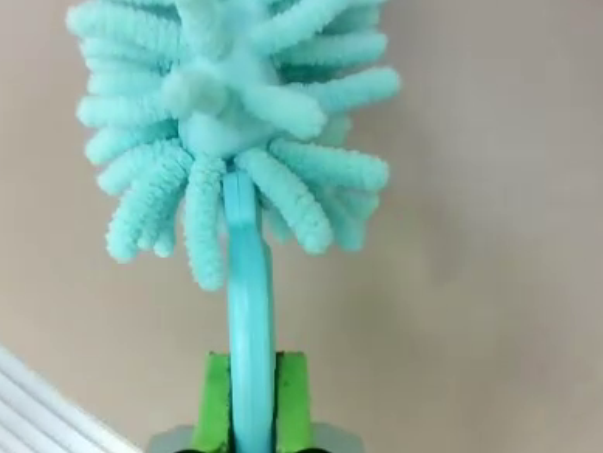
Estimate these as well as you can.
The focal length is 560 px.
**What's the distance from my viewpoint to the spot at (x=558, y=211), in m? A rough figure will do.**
0.26 meters, roughly.

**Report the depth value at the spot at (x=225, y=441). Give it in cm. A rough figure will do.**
It's about 11 centimeters away.

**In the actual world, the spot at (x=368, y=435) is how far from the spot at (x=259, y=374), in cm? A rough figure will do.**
They're about 20 centimeters apart.

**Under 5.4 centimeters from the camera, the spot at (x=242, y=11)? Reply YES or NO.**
NO

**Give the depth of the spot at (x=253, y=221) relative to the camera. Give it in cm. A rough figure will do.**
It's about 11 centimeters away.

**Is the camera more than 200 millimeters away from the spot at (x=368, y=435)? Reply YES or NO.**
YES

